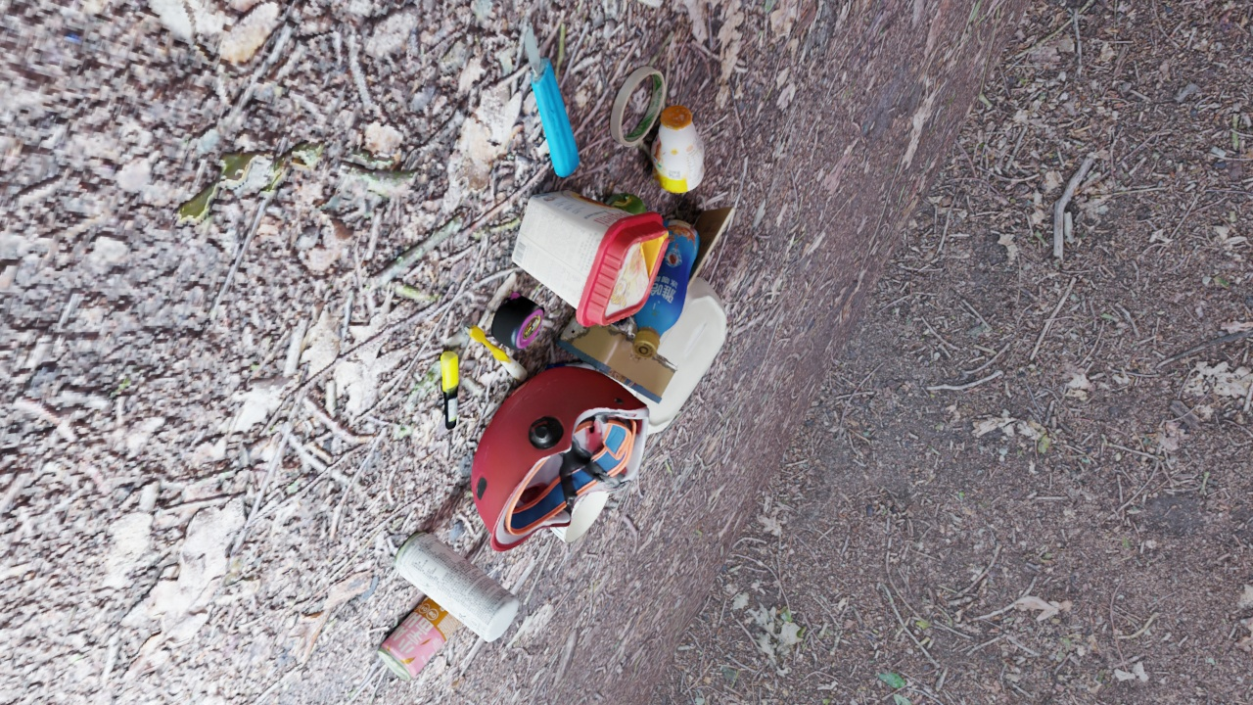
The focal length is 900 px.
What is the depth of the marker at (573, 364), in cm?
118.2
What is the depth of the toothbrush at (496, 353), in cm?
98.4
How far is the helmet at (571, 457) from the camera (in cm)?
106.6
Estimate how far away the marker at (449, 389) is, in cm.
93.7
